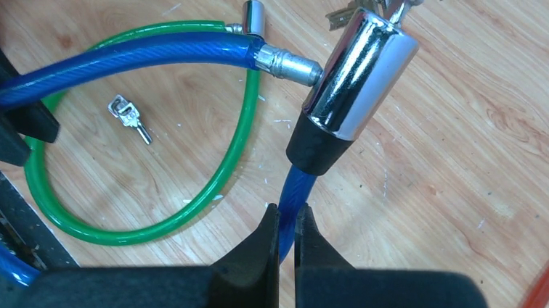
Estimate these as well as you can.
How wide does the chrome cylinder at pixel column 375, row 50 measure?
That'd be about 23mm.
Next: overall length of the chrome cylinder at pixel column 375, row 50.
Approximately 39mm.
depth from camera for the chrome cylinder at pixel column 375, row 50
About 96mm.
